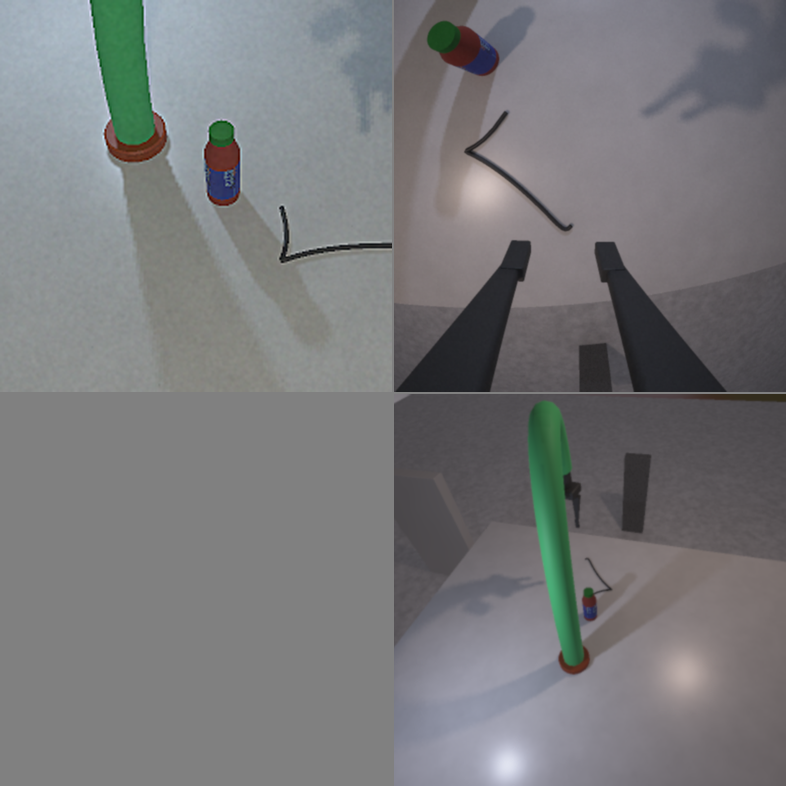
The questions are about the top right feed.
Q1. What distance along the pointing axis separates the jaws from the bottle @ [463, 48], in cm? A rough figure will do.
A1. about 12 cm

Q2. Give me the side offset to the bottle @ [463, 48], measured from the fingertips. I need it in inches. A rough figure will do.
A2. 4 in to the left

